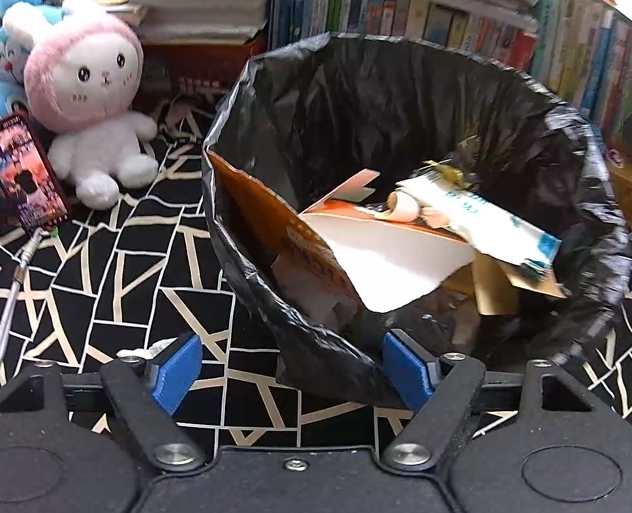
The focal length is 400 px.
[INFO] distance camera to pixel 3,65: 38 centimetres
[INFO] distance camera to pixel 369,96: 35 centimetres
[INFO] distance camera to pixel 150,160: 50 centimetres
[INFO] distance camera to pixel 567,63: 45 centimetres
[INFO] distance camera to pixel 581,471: 5 centimetres
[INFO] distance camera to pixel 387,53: 32 centimetres
